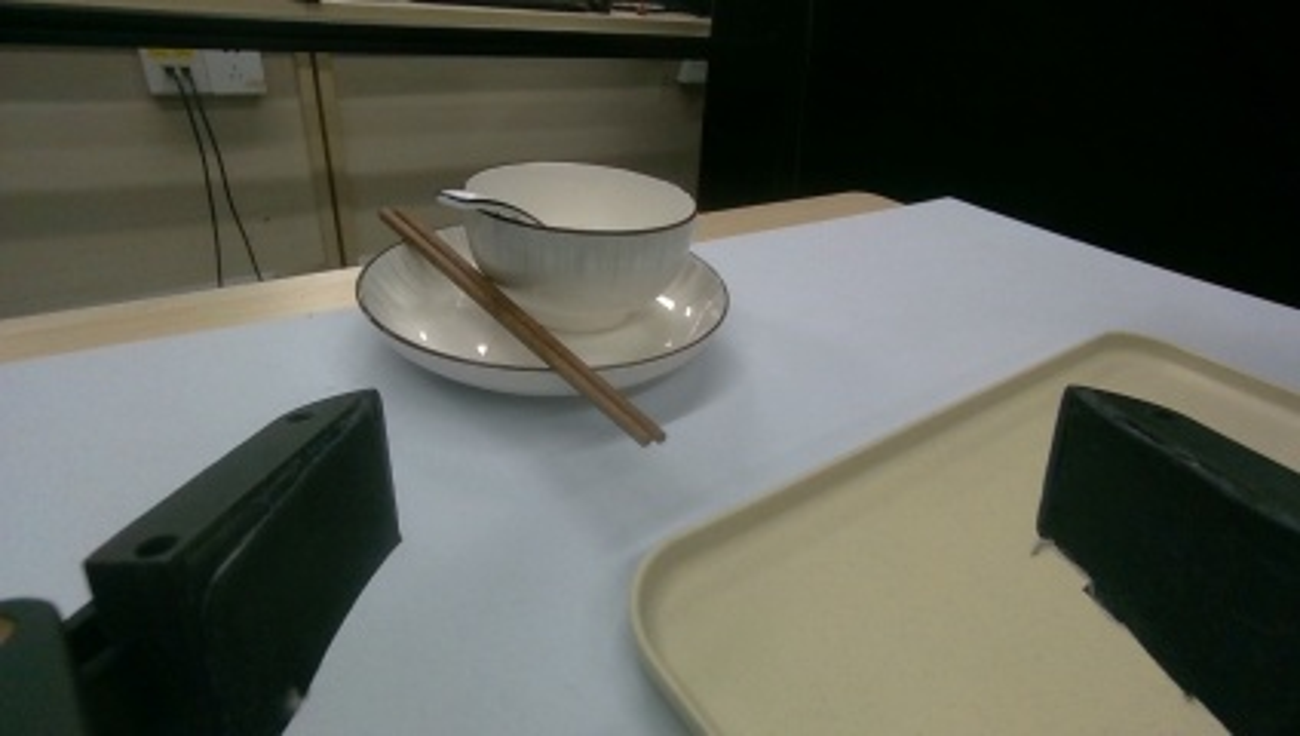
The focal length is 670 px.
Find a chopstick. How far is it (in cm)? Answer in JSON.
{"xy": [430, 246], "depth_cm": 33.8}
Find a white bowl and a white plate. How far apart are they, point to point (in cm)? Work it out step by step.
White bowl: pixel (584, 268), depth ≈ 29.0 cm
White plate: pixel (430, 320), depth ≈ 33.8 cm
Offset in the image plane ≈ 8.5 cm
Depth offset = 33.8 − 29.0 = 4.8 cm
Total distance = √(offset in the image plane² + depth offset²) = √(8.5² + 4.8²) = 9.8 cm
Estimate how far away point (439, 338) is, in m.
0.324
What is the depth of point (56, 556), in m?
0.202
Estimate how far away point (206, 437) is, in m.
0.256
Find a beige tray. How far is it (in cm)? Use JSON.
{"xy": [860, 608], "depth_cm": 20.9}
